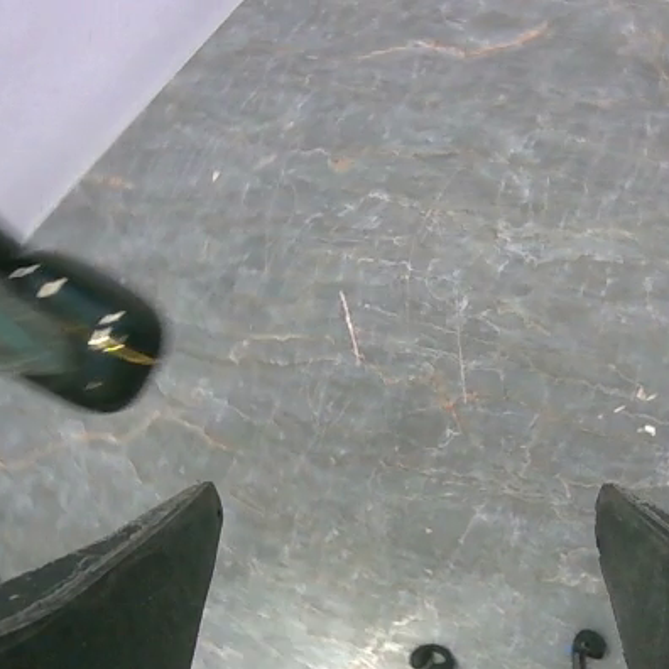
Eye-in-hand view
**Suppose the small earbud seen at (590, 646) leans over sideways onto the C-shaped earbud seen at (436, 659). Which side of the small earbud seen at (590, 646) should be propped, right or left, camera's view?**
left

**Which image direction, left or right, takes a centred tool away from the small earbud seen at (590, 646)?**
left

